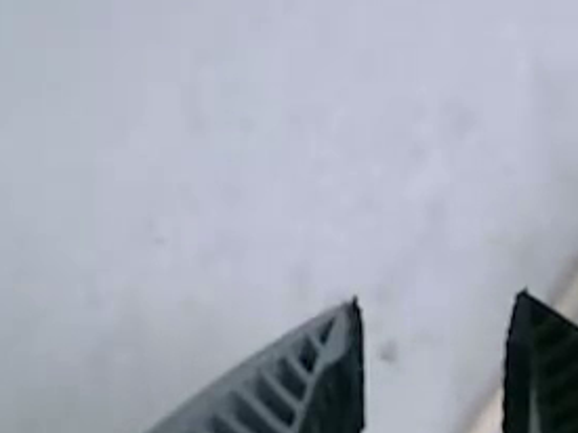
In this photo, does the surface at [15, 131] lie less than 63 centimetres from the point the shot was taken from? Yes or no?
=> Yes
From the viewpoint of this shot, is the surface at [40, 255] under 46 centimetres away? Yes or no?
=> Yes
Find the distance between the surface at [251, 112] and the camera. Roughly is fine.
=> Roughly 26 centimetres from the viewpoint.
How far off is the surface at [204, 207] from whoever took this picture? Roughly is fine.
=> Depth: 25 centimetres.
Tell me how far into the scene the surface at [30, 410] sits, measured from the camera. Roughly is fine.
=> 23 centimetres, roughly.
